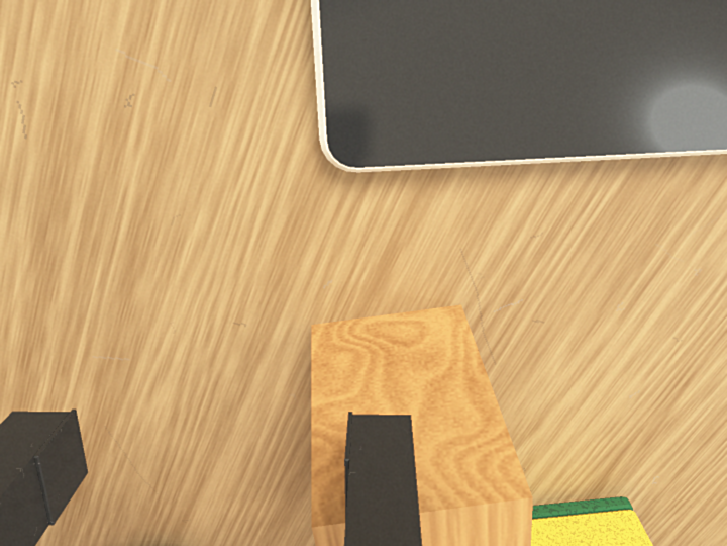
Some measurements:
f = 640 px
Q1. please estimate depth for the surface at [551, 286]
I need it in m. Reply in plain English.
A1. 0.220 m, roughly.

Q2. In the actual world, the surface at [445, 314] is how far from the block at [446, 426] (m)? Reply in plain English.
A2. Looks like 0.052 m.

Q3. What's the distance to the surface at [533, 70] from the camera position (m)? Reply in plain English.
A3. The depth is 0.174 m.

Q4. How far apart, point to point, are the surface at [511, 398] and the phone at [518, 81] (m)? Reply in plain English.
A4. Somewhere around 0.123 m.

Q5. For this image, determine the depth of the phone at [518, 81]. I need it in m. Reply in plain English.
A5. Estimated at 0.175 m.

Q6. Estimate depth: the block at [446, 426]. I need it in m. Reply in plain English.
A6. The camera is 0.173 m from the block at [446, 426].

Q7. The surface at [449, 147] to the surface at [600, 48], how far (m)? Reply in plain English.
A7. 0.047 m

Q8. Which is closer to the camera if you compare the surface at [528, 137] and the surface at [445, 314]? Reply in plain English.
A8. The surface at [528, 137], by the look of it.

